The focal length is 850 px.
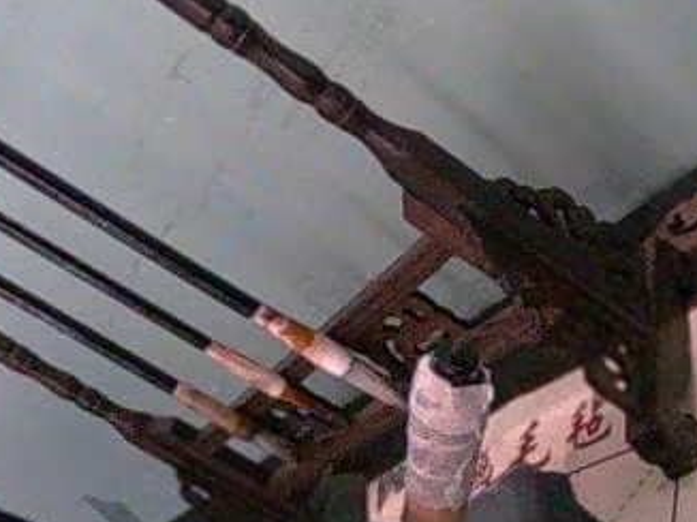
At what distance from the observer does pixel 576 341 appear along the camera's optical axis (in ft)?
0.92

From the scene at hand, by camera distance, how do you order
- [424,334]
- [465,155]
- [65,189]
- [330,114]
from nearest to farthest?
[330,114], [65,189], [424,334], [465,155]

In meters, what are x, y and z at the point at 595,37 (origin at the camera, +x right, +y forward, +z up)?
(0.105, 0.350, 0.095)

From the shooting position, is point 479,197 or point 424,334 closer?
point 479,197

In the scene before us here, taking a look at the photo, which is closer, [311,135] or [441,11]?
[441,11]

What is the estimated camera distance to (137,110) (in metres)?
0.46

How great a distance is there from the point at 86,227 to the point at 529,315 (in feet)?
1.12

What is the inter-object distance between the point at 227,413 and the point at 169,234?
16.2 centimetres

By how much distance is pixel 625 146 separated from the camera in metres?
0.39

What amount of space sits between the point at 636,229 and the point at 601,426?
0.350 feet

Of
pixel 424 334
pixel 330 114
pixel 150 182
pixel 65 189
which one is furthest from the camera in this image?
pixel 150 182

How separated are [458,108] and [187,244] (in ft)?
0.69

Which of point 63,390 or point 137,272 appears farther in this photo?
point 137,272

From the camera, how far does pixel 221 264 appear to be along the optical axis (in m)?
0.54

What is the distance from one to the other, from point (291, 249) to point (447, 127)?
0.467 feet

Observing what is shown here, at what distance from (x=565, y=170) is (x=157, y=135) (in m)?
0.22

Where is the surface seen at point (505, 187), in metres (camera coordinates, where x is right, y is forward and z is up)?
(0.057, 0.298, 0.027)

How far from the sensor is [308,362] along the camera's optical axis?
1.179 ft

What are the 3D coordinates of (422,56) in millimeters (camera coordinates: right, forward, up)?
(34, 382, 94)

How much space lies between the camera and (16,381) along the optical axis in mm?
745

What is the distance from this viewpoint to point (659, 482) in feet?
0.94

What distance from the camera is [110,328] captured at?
2.031 ft

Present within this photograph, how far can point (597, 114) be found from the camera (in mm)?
379
